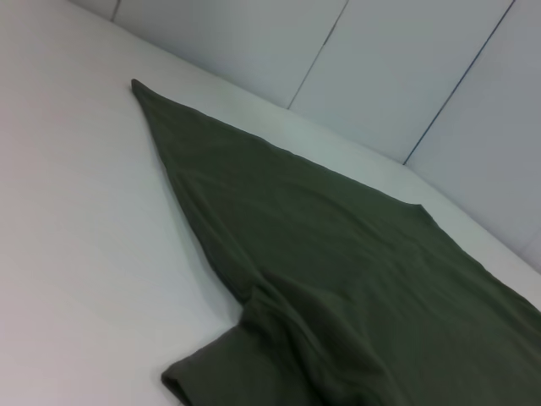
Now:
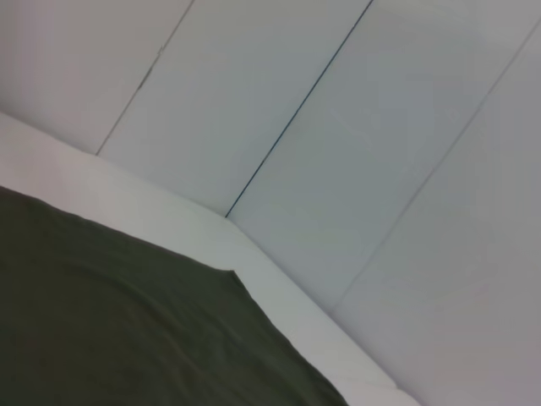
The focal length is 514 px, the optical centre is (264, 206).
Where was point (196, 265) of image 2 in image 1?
[386, 197]
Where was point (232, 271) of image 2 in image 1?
[420, 205]
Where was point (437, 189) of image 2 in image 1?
out of view
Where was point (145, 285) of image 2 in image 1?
[350, 205]
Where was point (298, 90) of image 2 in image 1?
[481, 29]
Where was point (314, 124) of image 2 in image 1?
[498, 64]
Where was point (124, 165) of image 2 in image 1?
[311, 117]
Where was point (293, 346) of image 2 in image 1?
[486, 270]
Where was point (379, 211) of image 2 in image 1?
out of view
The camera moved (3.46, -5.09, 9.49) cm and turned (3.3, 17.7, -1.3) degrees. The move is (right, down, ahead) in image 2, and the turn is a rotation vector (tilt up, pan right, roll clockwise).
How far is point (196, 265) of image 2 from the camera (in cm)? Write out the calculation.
In image 1: (386, 197)
Lens distortion: small
With the camera's turn undone = (386, 197) rotated by (-3.3, -17.7, 1.3) degrees = (225, 228)
Parallax in y = 228 - 265 = -37 px
Pixels from centre = 228 - 206 = 22 px
Depth = (focal length × move down - pixels from centre × move ahead) / parallax = (514 × (-5.09) - 22 × 9.49) / (-37) = (-2616.26 - 208.78) / (-37) = -2825.04 / (-37) = 76.4 cm
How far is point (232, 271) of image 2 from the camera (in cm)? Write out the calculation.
In image 1: (420, 205)
Lens distortion: small
With the camera's turn undone = (420, 205) rotated by (-3.3, -17.7, 1.3) degrees = (256, 236)
Parallax in y = 236 - 271 = -35 px
Pixels from centre = 236 - 206 = 30 px
Depth = (focal length × move down - pixels from centre × move ahead) / parallax = (514 × (-5.09) - 30 × 9.49) / (-35) = (-2616.26 - 284.7) / (-35) = -2900.96 / (-35) = 82.9 cm
